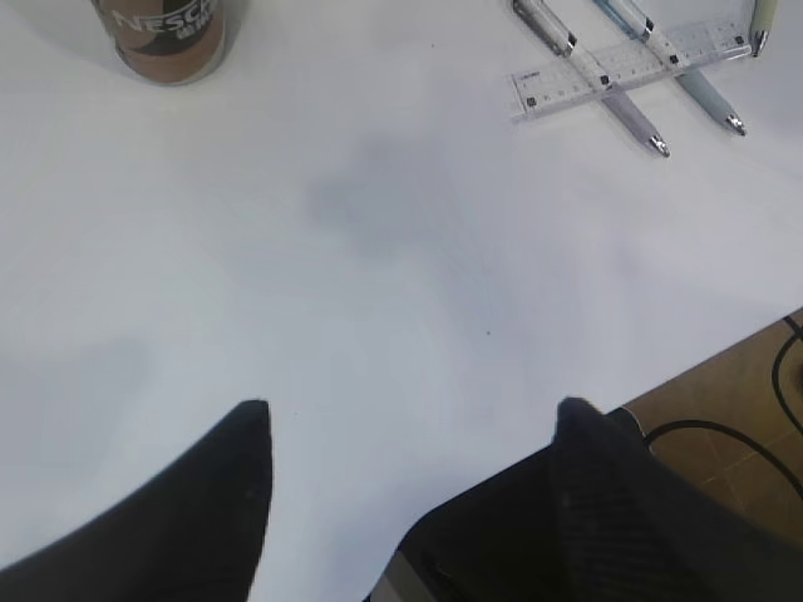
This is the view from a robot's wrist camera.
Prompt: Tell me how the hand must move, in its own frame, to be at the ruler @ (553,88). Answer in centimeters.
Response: Measured from the fingertips in the gripper's own frame, the ruler @ (553,88) lies 8.7 cm to the right, 4.7 cm up and 28.7 cm forward.

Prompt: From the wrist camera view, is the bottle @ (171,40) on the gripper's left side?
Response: yes

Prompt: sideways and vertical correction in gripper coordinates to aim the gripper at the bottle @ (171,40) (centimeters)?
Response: Move 11.0 cm to the left and 7.3 cm up.

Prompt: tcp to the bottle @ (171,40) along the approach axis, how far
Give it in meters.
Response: Approximately 0.208 m.

